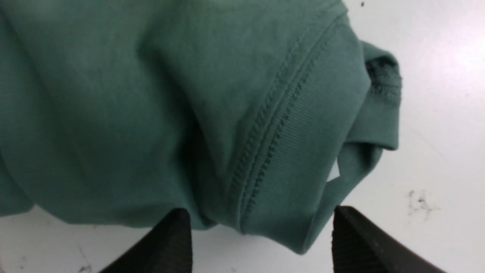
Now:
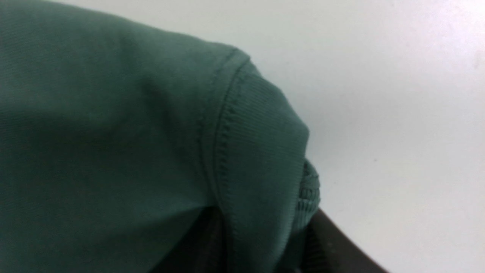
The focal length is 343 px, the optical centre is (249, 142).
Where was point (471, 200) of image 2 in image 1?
out of view
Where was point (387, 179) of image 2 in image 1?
[469, 118]
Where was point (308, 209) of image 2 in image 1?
on the gripper
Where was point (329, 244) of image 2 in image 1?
on the gripper
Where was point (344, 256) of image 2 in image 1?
on the gripper
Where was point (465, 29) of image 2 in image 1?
out of view
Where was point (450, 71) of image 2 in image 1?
out of view
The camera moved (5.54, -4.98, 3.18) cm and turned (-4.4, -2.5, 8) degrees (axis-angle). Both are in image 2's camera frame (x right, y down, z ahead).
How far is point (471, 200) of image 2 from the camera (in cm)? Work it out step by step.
Match in image 1: out of view, so can't triangulate
Estimated depth ≈ 11.8 cm
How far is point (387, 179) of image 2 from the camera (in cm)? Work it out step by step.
Match in image 1: (469, 118)
Lens distortion: small
Corrected for the turn = (469, 118) rotated by (4.4, 2.5, -8) degrees = (486, 57)
Parallax in y = 57 - 179 = -122 px
Pixels from centre = 57 - 142 = -85 px
Depth = (focal length · move down - pixels from centre · move ahead) / parallax = (343 · (-4.98) - (-85) · 3.18) / (-122) = (-1708.14 - (-270.3)) / (-122) = -1437.84 / (-122) = 11.8 cm
